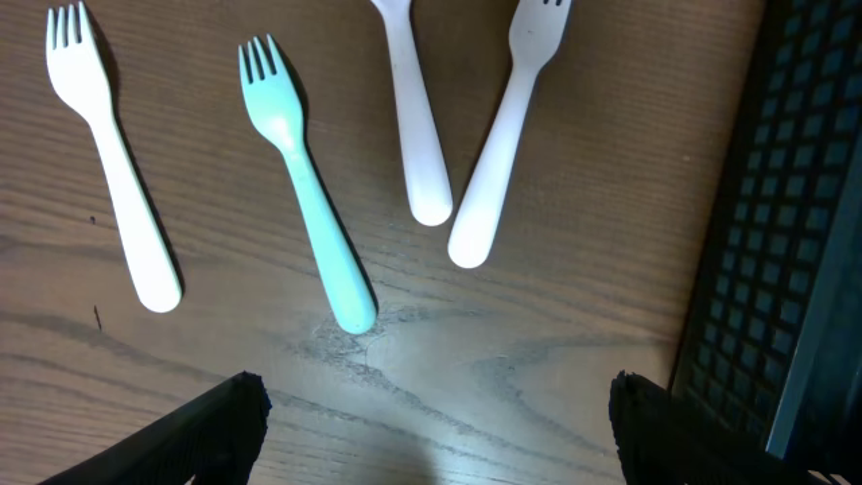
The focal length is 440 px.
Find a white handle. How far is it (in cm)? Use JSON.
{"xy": [472, 240], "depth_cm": 22.9}
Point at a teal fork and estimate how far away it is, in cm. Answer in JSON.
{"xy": [274, 105], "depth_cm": 21.3}
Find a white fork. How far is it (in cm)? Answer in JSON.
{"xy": [76, 72], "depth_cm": 21.2}
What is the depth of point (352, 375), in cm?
24.5
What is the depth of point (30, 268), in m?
0.235
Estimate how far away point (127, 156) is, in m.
0.224
